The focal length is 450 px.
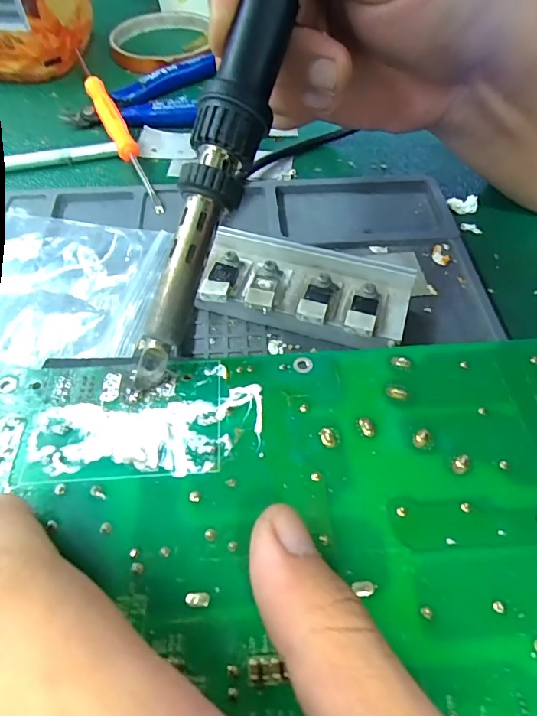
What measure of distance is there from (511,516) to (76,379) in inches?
5.07

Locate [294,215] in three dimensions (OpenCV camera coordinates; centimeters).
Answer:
(1.3, -7.3, 23.0)

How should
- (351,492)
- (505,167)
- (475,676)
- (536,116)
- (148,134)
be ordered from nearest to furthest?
(475,676)
(351,492)
(536,116)
(505,167)
(148,134)

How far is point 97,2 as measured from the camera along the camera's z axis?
0.386m

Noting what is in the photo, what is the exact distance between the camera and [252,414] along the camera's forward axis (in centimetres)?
13.2

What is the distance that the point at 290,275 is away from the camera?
0.606 ft

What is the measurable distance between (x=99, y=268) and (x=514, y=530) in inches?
7.32

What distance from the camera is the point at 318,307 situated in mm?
168

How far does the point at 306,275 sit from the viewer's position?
0.603 ft

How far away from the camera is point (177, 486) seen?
0.392 feet

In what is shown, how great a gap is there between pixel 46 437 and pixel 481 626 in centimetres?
11.9

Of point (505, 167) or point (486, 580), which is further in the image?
point (505, 167)

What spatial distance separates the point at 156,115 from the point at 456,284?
0.205m

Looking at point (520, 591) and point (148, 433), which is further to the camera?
point (148, 433)

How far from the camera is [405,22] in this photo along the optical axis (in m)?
0.140

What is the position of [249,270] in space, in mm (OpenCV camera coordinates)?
(-8, -36, 186)

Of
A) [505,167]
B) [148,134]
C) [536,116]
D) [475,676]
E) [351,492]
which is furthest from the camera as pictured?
[148,134]

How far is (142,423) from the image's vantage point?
0.426 feet

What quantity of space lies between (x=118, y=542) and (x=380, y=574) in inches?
2.50

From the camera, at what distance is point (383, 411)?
13.2 cm

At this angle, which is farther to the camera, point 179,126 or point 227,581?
point 179,126

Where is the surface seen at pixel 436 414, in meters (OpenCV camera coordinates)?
(0.049, 0.016, 0.130)
